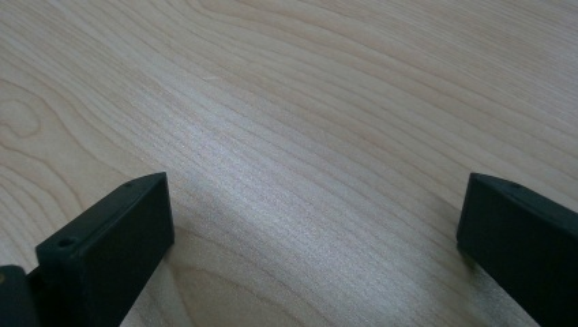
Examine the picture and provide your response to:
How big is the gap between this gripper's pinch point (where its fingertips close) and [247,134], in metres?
0.030

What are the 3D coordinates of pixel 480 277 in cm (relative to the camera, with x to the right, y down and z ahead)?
(5.9, 3.5, 9.0)

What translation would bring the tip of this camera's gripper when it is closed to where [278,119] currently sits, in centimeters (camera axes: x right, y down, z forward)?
(-1.3, -2.4, 0.5)

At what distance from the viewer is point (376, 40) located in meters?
0.137

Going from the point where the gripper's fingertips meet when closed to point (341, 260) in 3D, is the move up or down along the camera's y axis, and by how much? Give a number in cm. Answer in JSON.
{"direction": "down", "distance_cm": 2.4}

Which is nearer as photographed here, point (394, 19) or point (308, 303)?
point (308, 303)

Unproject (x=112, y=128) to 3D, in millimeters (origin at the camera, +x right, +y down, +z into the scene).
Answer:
(-69, -14, 116)

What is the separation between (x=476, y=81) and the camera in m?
0.125

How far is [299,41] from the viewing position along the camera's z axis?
5.38 inches

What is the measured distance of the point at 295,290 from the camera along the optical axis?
8.9 cm

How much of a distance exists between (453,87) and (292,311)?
0.355ft

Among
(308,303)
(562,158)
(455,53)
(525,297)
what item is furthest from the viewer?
(455,53)

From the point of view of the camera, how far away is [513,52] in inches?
5.23

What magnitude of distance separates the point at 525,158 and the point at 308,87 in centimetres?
8.6

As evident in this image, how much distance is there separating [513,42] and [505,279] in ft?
0.392

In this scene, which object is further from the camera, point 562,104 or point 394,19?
point 394,19

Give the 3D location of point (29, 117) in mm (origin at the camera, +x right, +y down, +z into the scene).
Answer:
(-104, -18, 119)

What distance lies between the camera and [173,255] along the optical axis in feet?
0.308

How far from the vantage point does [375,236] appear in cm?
9.6

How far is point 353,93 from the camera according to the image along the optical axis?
123mm

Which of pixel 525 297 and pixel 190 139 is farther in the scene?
pixel 190 139

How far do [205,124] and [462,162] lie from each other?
0.098 metres

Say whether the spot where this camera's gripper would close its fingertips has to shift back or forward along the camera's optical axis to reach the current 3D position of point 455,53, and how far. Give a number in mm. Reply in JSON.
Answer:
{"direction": "forward", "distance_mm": 20}

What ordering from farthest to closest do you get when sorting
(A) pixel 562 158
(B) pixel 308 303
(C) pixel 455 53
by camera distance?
(C) pixel 455 53 → (A) pixel 562 158 → (B) pixel 308 303

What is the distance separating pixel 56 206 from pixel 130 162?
1.08 inches

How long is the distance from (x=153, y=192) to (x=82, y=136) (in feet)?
0.207

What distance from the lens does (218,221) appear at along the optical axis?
0.099 meters
